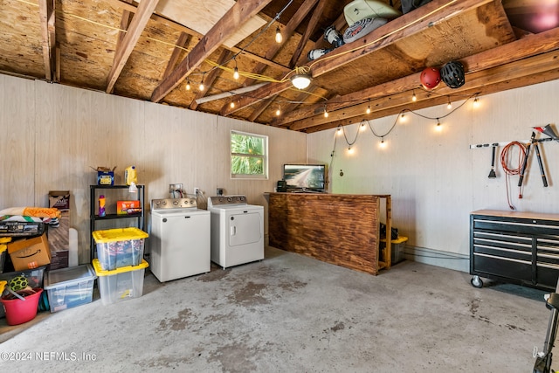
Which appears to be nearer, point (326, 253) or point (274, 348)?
point (274, 348)

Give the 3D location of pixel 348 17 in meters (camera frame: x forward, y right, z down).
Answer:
(2.60, 0.74, -1.81)

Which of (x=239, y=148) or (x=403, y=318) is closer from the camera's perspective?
(x=403, y=318)

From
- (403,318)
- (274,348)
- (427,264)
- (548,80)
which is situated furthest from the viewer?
(427,264)

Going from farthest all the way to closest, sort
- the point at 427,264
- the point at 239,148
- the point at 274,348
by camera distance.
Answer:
the point at 239,148 → the point at 427,264 → the point at 274,348

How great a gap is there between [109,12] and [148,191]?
90.2 inches

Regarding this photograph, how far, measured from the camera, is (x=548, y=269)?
8.48 feet

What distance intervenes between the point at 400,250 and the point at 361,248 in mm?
1031

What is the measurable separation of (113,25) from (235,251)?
3.21m

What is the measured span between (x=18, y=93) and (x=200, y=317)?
3.41 metres

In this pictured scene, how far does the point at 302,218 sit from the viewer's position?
14.6 feet

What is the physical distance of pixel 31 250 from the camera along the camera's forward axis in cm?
251

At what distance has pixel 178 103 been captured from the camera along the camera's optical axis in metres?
4.20

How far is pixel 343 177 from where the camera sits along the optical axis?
532 centimetres

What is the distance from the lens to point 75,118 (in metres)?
3.24

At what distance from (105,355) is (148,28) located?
10.7 feet

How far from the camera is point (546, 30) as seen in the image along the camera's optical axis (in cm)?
239

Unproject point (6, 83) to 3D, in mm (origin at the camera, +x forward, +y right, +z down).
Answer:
(2852, -3218, -1215)

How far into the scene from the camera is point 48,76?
2971mm

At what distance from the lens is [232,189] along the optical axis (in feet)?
15.6

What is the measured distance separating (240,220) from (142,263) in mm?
1423

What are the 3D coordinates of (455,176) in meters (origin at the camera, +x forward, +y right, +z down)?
(3.81, 2.78, -0.15)

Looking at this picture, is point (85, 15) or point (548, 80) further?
point (548, 80)
